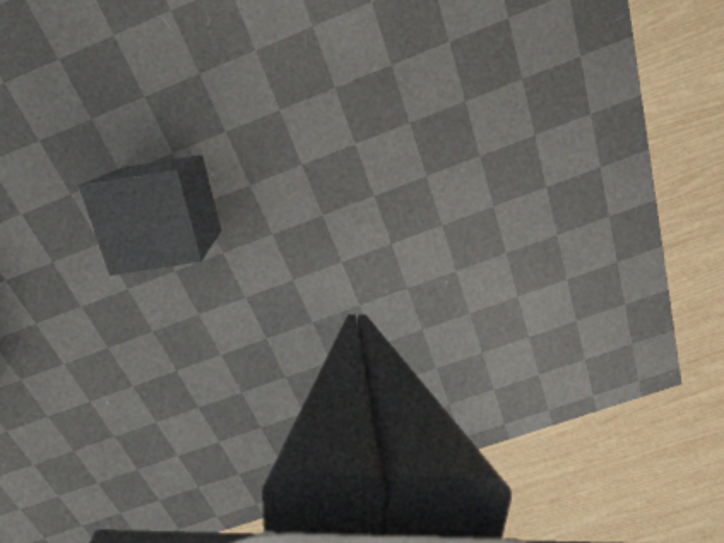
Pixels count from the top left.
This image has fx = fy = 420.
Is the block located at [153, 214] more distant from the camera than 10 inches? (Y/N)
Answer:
N.
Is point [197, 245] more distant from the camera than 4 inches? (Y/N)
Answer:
Y.
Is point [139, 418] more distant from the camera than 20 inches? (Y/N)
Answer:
N.
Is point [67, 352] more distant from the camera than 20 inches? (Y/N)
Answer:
N.
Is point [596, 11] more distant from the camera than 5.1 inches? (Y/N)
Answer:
Y.
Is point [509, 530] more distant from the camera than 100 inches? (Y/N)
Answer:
N.
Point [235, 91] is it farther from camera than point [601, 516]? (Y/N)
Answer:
N.
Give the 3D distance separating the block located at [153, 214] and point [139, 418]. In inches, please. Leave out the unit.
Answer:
6.6
